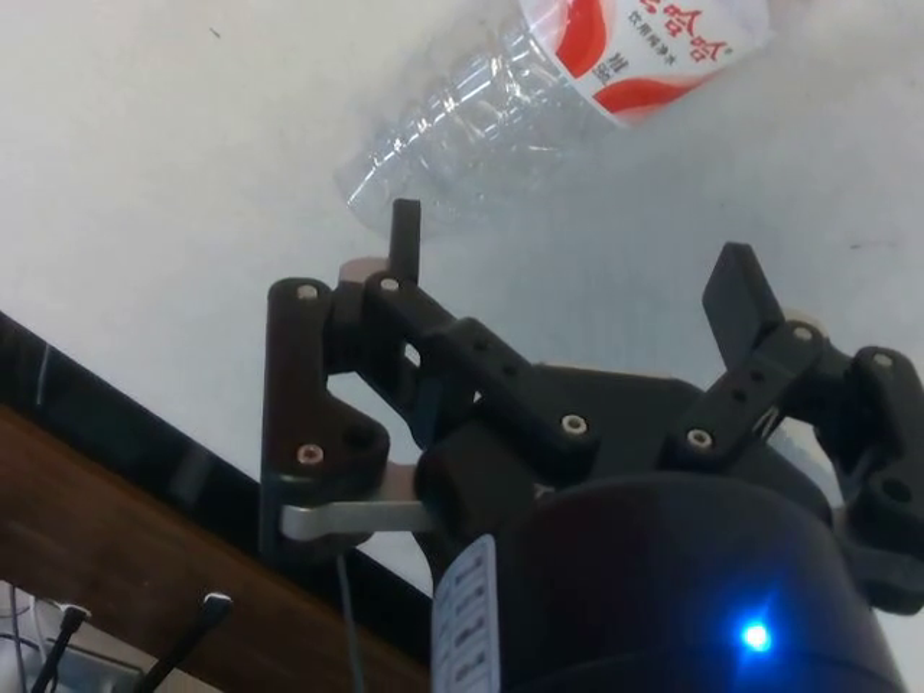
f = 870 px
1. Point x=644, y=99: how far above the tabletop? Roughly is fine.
Approximately 5 cm.
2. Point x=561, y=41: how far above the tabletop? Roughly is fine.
Approximately 5 cm.
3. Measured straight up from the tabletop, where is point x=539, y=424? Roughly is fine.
Approximately 21 cm.
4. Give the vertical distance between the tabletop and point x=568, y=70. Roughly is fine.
Approximately 6 cm.
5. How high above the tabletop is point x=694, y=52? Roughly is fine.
Approximately 5 cm.
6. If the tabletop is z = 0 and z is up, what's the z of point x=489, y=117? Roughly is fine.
Approximately 5 cm.
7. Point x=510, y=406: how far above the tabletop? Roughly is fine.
Approximately 21 cm.
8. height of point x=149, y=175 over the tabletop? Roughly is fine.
Approximately 0 cm.
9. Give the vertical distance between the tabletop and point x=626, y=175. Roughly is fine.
Approximately 0 cm.
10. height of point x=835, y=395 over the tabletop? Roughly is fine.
Approximately 18 cm.
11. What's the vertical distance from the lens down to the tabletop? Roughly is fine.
Approximately 29 cm.
